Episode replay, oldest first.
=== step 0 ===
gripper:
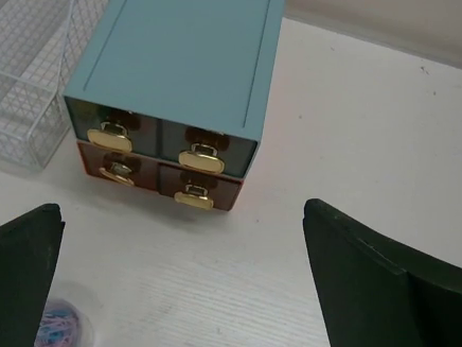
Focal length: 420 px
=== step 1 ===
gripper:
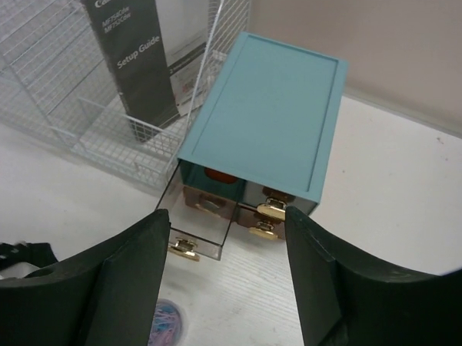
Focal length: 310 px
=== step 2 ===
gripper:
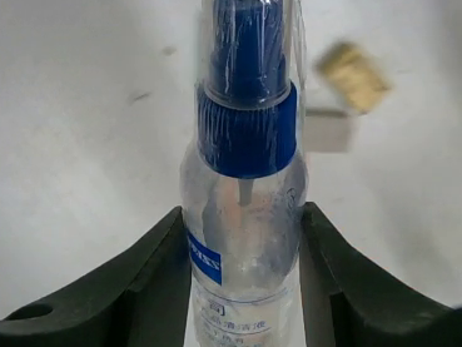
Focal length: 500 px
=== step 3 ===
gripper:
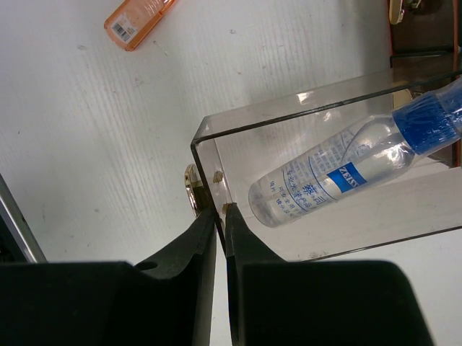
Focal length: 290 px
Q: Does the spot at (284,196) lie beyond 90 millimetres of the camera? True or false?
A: true
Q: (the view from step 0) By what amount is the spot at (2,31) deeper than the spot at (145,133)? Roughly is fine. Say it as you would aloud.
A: one hundred seventy-seven millimetres
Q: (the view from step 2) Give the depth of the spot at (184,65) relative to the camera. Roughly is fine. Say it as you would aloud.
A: two hundred forty-six millimetres
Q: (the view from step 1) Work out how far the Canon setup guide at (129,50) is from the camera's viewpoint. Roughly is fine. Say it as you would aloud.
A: three hundred seventy-five millimetres
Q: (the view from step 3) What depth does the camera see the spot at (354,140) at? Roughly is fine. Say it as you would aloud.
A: one hundred fifty-eight millimetres
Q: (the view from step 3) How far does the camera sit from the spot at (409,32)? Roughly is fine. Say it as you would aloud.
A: two hundred six millimetres
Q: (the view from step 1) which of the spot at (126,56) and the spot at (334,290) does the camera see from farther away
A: the spot at (126,56)
